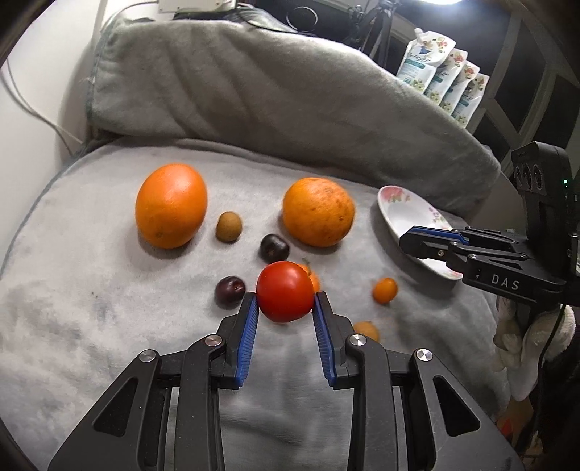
Question: If this image were shown on a transparent display and viewed from its back, is the red tomato at (285, 291) to the right or left of the kumquat?
Answer: Right.

Question: Which way would a fan aimed from the kumquat at the red tomato at (285, 291) push the air, right or left as seen by the camera?
Answer: Left.

Question: If a depth map placed the red tomato at (285, 291) at the distance where the longan really is, would the mapped distance for the red tomato at (285, 291) be too low or too high?
Answer: Too high.

